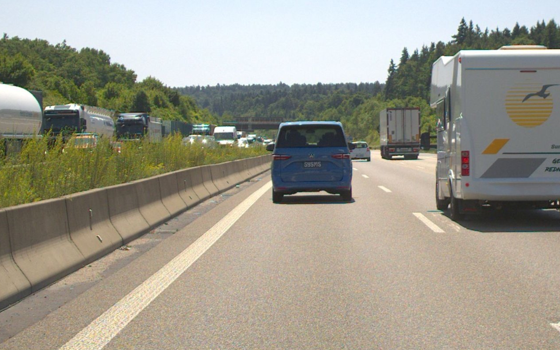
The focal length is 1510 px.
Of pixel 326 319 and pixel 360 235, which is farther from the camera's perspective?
pixel 360 235

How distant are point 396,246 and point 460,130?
864cm

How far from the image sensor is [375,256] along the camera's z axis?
18.8 metres

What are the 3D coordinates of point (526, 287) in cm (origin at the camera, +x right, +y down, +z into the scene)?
(243, 110, 1487)

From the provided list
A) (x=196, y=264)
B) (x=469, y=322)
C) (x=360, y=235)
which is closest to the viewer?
(x=469, y=322)

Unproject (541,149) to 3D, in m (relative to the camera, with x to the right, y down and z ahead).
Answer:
(4.12, -0.40, 23.68)

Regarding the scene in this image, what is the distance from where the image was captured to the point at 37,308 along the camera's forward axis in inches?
539

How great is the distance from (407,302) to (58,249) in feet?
15.3

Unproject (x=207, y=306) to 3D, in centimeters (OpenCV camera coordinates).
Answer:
(-65, 116, 1350)

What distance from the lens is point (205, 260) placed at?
729 inches

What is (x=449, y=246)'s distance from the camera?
2001cm

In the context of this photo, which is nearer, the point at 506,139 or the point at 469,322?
the point at 469,322

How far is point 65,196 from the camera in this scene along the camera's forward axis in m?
18.4

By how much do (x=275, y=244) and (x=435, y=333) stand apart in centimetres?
945

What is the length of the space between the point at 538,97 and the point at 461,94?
4.19 meters

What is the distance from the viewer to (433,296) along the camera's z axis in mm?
14101

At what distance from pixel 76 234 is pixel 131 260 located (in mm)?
1315

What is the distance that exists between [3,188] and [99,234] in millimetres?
4309

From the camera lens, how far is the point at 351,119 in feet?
110

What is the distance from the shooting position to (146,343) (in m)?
11.1

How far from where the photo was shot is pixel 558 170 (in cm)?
2368

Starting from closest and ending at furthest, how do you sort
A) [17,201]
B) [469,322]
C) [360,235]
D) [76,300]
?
1. [469,322]
2. [76,300]
3. [17,201]
4. [360,235]

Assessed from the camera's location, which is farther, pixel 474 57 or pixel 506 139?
pixel 474 57
